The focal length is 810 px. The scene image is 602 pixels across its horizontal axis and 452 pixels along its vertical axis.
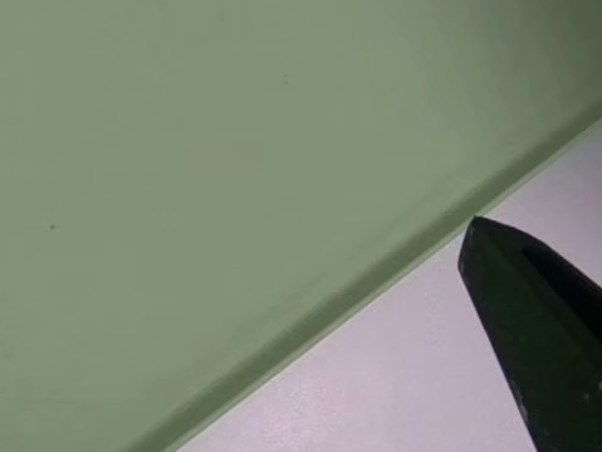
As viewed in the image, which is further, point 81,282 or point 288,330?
point 288,330

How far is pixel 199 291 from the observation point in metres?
0.30

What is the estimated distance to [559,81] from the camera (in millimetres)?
405

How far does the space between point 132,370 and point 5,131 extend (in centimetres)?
9.6

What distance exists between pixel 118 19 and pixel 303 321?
13.4cm

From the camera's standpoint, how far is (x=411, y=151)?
14.05 inches

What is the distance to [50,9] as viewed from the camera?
0.29 metres

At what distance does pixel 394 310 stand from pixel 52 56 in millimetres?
166

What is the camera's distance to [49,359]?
0.867 feet

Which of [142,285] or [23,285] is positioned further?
[142,285]

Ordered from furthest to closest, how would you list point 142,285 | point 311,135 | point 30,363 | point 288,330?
point 311,135, point 288,330, point 142,285, point 30,363

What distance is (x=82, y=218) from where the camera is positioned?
280mm

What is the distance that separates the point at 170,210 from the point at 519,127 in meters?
0.17

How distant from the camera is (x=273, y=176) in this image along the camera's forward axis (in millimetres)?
322

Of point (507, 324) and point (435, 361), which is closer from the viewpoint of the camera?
point (507, 324)

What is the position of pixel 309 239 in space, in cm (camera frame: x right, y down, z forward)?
(0.2, 0.6, 32.4)

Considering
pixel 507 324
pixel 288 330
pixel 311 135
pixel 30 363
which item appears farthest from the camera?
pixel 311 135

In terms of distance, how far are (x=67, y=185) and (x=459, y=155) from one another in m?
0.17

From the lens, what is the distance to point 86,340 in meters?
0.27

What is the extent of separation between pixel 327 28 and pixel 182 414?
0.555 ft

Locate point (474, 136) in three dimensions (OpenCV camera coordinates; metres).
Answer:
(0.070, -0.037, 0.375)

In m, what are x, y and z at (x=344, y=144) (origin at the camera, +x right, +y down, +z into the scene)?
(0.016, -0.032, 0.342)

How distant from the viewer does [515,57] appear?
39.5 centimetres
